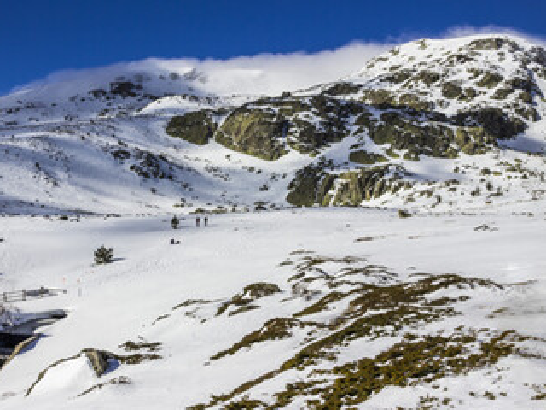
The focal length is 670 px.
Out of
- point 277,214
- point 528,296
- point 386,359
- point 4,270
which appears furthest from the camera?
point 277,214

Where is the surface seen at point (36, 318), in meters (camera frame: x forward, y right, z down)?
(37.72, -13.68, 6.55)

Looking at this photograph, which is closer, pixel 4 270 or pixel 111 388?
pixel 111 388

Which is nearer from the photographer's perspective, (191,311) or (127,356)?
(127,356)

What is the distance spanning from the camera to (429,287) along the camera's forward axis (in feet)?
73.2

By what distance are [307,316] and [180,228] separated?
151 ft

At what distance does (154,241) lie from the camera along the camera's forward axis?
59.9m

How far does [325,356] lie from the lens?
49.5 ft

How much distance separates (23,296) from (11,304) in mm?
2631

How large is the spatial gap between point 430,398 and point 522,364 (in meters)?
1.76

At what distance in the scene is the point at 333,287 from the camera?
27005 mm

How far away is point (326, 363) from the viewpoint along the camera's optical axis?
14.5 m

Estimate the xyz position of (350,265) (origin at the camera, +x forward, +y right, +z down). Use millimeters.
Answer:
(34343, 3890, 3084)

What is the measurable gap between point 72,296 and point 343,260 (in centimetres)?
1714

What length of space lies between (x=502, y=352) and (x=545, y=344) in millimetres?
1073

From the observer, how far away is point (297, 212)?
75.9 m

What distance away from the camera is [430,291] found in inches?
856

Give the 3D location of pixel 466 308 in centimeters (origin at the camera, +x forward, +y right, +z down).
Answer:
(1868, 526, 283)

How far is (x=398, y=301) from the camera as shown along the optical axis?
20.8 m

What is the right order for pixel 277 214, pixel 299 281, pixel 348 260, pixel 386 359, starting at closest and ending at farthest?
1. pixel 386 359
2. pixel 299 281
3. pixel 348 260
4. pixel 277 214

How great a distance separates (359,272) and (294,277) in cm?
419

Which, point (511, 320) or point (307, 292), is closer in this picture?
point (511, 320)

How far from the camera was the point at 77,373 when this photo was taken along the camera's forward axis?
18726 millimetres
